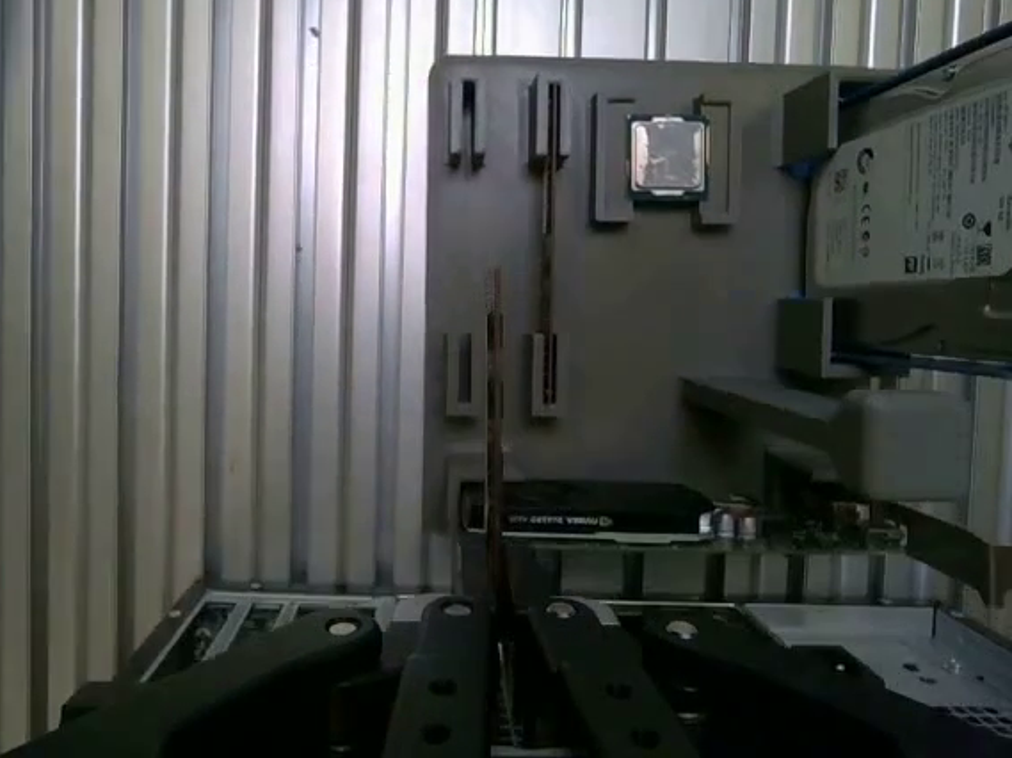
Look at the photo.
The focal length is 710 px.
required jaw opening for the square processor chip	34 millimeters
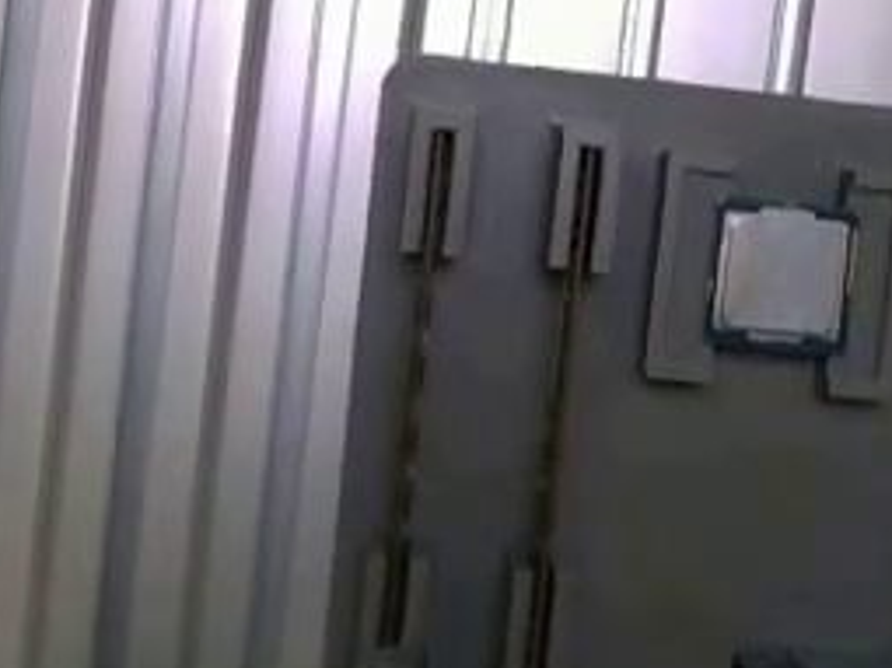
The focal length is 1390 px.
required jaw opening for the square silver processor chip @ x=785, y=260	34 millimeters
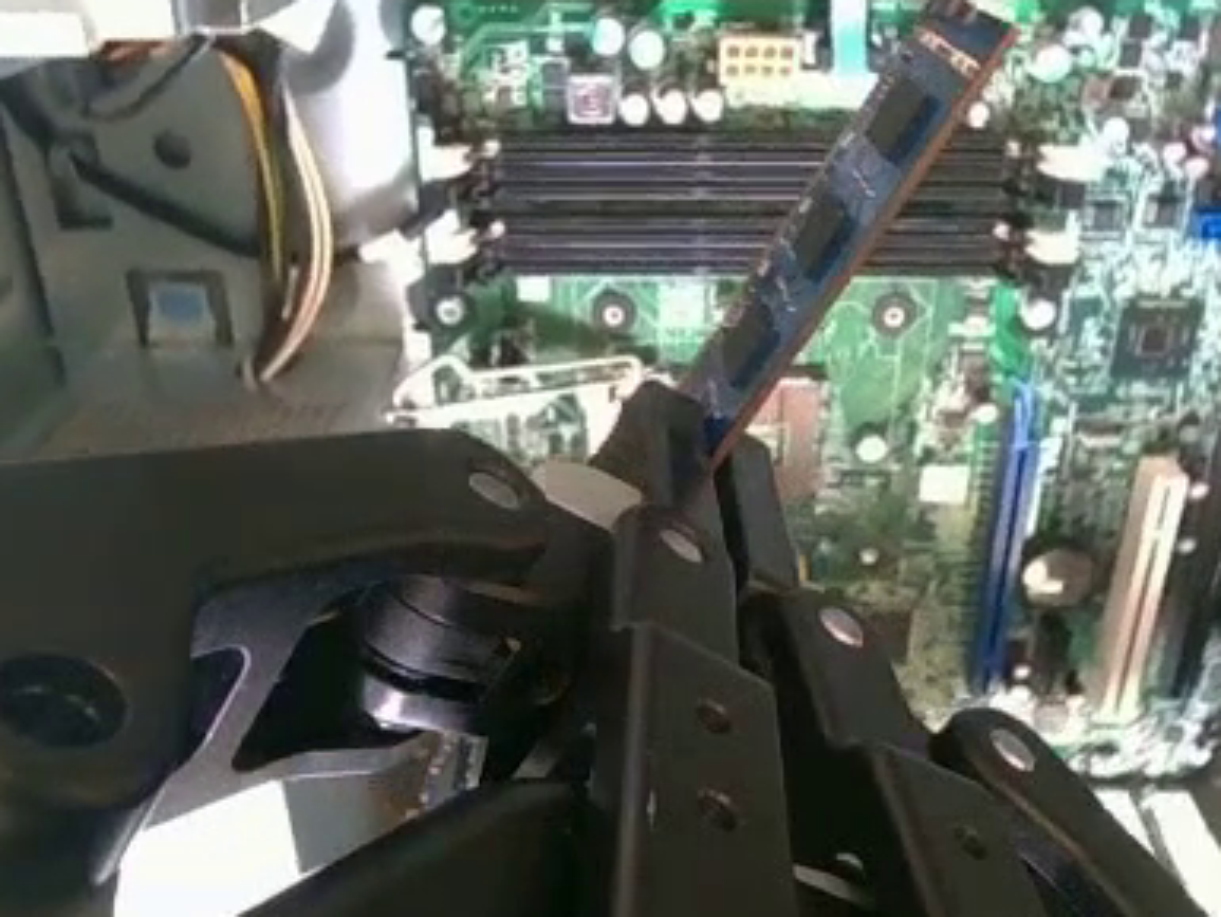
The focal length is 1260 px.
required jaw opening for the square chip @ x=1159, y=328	22 millimeters
